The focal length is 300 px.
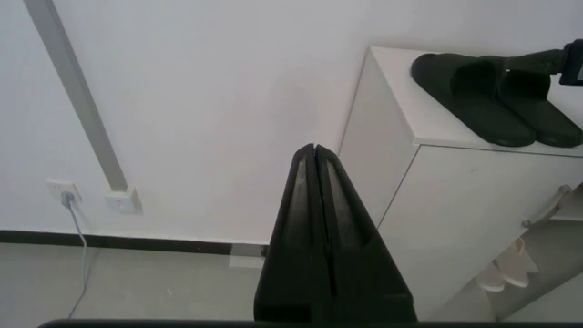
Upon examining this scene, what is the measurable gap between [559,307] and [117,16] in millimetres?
887

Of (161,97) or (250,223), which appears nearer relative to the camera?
(161,97)

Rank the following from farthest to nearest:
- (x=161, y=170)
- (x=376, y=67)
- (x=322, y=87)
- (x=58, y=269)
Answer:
(x=58, y=269)
(x=161, y=170)
(x=322, y=87)
(x=376, y=67)

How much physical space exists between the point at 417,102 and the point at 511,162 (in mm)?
109

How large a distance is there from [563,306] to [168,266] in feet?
2.858

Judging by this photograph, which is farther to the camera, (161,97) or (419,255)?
(161,97)

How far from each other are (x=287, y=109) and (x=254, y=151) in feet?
0.382

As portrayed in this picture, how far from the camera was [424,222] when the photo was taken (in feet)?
1.163

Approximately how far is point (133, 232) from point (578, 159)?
0.874 meters

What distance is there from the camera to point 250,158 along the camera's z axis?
1.986 feet

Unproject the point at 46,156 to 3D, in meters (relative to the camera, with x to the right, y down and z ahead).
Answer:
(-0.497, -0.021, 0.606)

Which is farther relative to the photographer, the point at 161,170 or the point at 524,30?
the point at 161,170

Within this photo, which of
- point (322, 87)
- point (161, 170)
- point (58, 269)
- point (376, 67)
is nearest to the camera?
point (376, 67)

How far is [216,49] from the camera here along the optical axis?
0.454 m

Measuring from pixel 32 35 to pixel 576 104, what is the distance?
743 mm

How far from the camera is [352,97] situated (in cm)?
51.0

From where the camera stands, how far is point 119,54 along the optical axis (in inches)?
18.03

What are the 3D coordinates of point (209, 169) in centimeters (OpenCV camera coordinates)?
(-16.6, 0.5, 62.5)

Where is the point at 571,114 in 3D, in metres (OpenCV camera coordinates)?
(0.325, -0.060, 0.339)

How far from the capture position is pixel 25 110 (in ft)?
1.744

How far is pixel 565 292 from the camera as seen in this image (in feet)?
1.738

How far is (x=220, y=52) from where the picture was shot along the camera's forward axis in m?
0.457

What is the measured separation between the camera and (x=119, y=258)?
81.0cm
